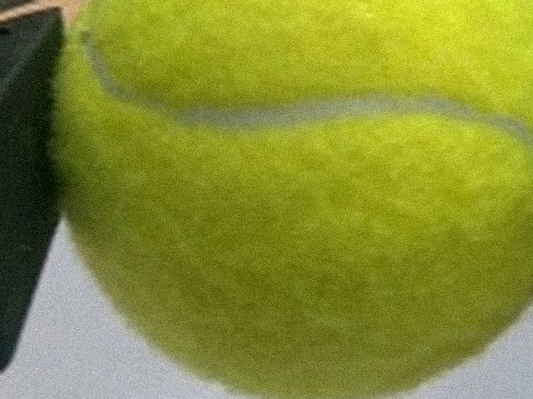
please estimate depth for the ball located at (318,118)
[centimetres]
Roughly 7.6cm.
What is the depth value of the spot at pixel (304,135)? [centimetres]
Roughly 7.6cm.
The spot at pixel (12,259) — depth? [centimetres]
Roughly 8.7cm.
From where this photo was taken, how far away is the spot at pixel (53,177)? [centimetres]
Roughly 10.0cm.
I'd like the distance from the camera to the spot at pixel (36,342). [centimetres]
Roughly 30.1cm.
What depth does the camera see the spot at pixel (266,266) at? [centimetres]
Roughly 7.9cm.
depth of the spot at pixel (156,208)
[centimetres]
Roughly 8.3cm.
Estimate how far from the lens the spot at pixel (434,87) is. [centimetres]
Roughly 7.6cm.
